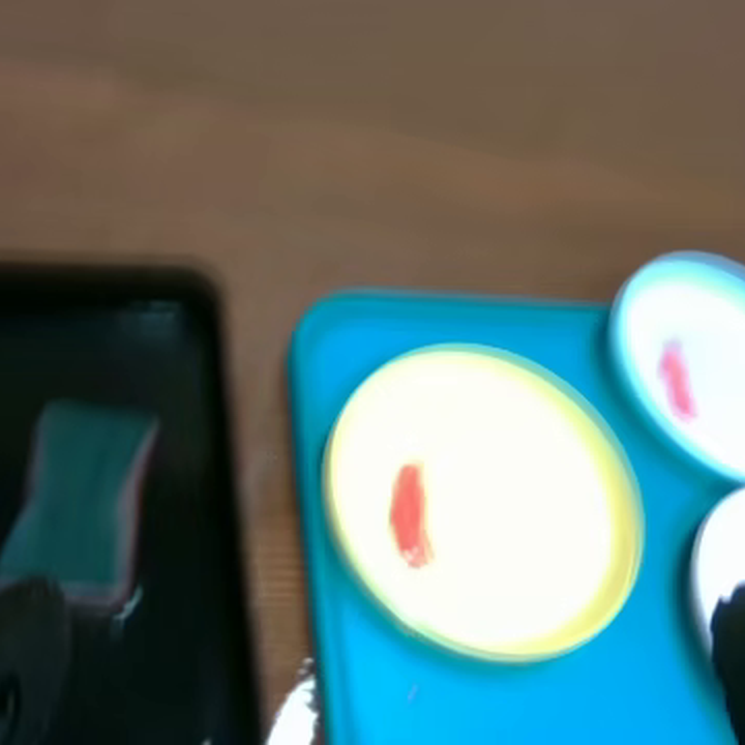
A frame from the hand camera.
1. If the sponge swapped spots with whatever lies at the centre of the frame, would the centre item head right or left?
left
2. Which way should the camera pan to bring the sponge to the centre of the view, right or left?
left
